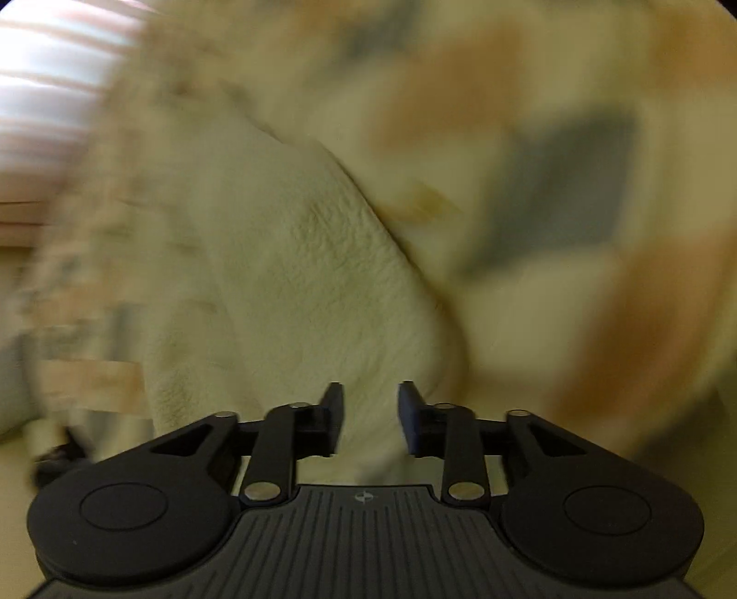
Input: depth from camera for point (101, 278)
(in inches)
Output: 24.9 in
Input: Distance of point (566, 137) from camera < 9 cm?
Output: No
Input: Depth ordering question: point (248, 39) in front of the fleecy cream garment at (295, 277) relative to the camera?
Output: No
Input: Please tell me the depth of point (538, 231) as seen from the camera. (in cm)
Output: 21.8 cm
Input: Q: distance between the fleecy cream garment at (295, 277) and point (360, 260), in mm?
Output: 66 mm
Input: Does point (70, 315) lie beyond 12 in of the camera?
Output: Yes
